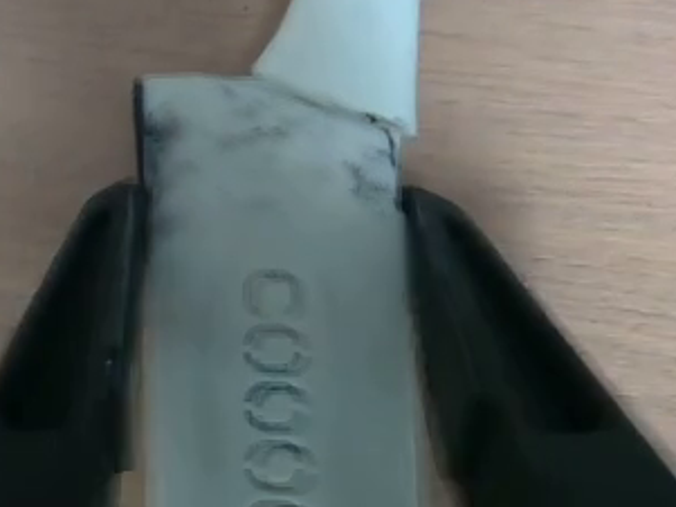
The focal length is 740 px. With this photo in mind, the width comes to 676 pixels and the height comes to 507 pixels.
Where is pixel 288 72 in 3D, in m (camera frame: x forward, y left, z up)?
(0.134, 0.009, 0.033)

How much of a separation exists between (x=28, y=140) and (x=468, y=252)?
0.083 m

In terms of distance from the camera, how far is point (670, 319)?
148mm

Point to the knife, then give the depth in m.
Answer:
(286, 353), 0.127 m

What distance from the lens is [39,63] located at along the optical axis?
13.5 centimetres

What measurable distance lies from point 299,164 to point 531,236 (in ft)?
0.154

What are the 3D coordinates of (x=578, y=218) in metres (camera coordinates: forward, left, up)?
(0.149, -0.045, 0.007)

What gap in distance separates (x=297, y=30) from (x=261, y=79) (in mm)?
11

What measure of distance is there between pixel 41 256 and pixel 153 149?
29mm

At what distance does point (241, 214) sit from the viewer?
12.9cm

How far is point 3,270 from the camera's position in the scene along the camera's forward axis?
127 millimetres

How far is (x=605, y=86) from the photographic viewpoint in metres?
0.156

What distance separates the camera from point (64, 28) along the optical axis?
13.8 cm

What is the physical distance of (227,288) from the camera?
0.127 m

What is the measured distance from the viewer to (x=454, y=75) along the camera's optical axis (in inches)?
5.90
